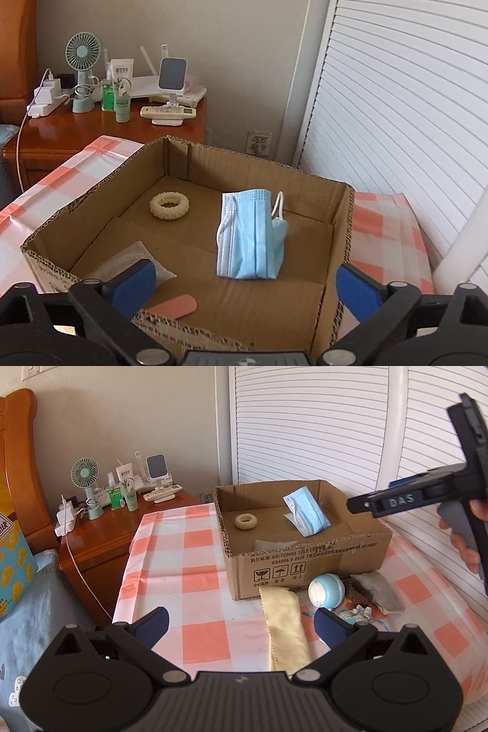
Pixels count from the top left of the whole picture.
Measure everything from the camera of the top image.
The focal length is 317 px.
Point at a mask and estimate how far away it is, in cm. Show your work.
Pixel: (249, 237)
Edges: (252, 189), (252, 279)
Span in the image = 279 - 189 = 90 px
Real span ≈ 8.5 cm
Distance = focal length × real span / span in the image = 317 × 8.5 / 90 = 29.9 cm
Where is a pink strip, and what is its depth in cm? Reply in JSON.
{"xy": [175, 305], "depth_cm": 26.2}
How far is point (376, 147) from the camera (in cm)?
60.4
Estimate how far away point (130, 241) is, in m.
0.32
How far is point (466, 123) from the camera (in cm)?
35.4
